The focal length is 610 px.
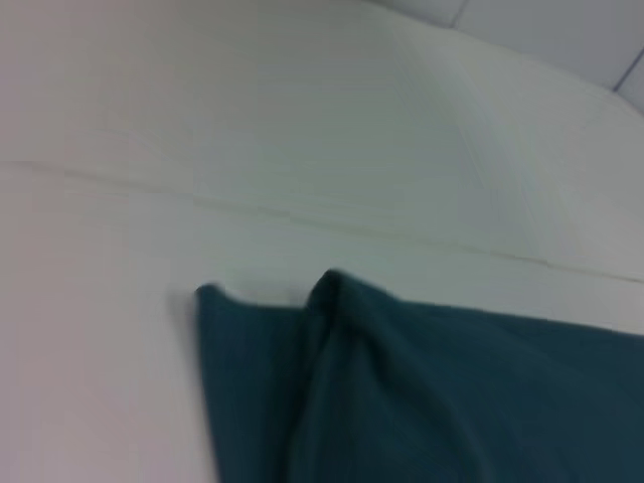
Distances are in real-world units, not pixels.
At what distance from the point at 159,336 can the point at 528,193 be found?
1.405 feet

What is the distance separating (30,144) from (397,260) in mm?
235

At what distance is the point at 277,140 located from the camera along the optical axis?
0.473m

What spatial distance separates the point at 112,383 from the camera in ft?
0.832

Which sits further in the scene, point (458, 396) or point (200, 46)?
point (200, 46)

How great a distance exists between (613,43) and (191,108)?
85.8cm

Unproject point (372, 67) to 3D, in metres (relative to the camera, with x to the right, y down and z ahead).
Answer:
(0.064, -0.199, 0.688)

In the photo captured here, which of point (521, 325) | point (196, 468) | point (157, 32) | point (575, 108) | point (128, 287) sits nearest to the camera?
point (196, 468)

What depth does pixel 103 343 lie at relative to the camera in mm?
267

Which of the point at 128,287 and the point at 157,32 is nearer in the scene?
the point at 128,287

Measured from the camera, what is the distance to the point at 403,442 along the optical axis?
280 mm

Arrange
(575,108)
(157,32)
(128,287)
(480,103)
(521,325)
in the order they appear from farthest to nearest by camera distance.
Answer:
(575,108) > (480,103) > (157,32) > (521,325) > (128,287)

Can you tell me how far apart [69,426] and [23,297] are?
0.067 m

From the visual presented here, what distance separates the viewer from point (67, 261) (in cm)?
29.4

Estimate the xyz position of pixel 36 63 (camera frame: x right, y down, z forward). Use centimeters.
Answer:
(-18.6, -12.2, 41.3)

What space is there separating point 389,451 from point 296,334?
74 millimetres

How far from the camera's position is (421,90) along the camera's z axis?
69.4cm

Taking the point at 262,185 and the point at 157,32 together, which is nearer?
the point at 262,185

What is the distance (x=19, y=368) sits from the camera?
24.2 cm

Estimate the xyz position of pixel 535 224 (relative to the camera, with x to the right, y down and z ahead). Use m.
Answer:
(0.195, -0.019, 0.547)

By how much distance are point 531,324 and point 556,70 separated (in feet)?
2.531

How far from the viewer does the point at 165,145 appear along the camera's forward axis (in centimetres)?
40.4

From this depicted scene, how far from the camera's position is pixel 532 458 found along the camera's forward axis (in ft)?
1.016
